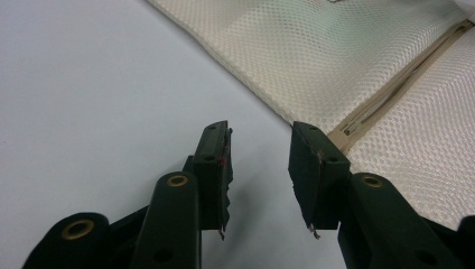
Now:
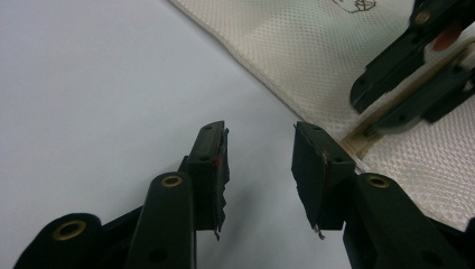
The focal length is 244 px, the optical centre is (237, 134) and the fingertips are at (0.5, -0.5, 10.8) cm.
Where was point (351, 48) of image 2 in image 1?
[333, 40]
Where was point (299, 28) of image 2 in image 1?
[278, 21]
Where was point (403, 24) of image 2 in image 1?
[387, 12]
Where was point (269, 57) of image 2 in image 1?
[246, 53]
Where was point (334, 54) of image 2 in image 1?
[315, 47]
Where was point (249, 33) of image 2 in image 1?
[225, 28]
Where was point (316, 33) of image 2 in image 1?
[296, 25]
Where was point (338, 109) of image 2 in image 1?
[319, 106]
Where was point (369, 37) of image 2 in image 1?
[351, 27]
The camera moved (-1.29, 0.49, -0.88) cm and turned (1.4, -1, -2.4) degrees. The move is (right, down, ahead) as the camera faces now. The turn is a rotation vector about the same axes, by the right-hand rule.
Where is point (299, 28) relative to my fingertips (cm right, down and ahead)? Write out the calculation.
Same point in image 1: (278, 21)
Lens distortion: small
With the camera's turn undone = (278, 21) rotated by (-1.4, 1, 2.4) degrees = (286, 30)
Parallax in x = 286 - 299 = -13 px
Pixels from centre = 286 - 237 = 49 px
Depth = (focal length × move right - pixels from centre × move ahead) / parallax = (244 × (-1.29) - 49 × (-0.88)) / (-13) = (-314.76 - (-43.12)) / (-13) = -271.64 / (-13) = 20.9 cm
Right of the camera = (x - centre x) × depth / focal length = (299 - 237) × 20.9 / 244 = 5.3 cm
Down from the camera = (y - centre y) × depth / focal length = (28 - 134) × 20.9 / 244 = -9.1 cm
From the fingertips = (right, down, depth) - fingertips = (5.3, -9.1, 20.9) - (0.5, -0.5, 10.8) = (4.8, -8.6, 10.1) cm
Between the fingers? no
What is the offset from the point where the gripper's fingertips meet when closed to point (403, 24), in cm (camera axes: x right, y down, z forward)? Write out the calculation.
Same point in image 1: (387, 12)
Lens distortion: small
With the camera's turn undone = (387, 12) rotated by (-1.4, 1, 2.4) degrees = (396, 24)
Parallax in x = 396 - 403 = -7 px, too small to triangulate
Estimated depth ≈ 23.3 cm
Right of the camera ≈ 16.1 cm
Down from the camera ≈ -10.7 cm
From the fingertips = (right, down, depth) - fingertips = (16.1, -10.7, 23.3) - (0.5, -0.5, 10.8) = (15.6, -10.2, 12.5) cm
Between the fingers? no
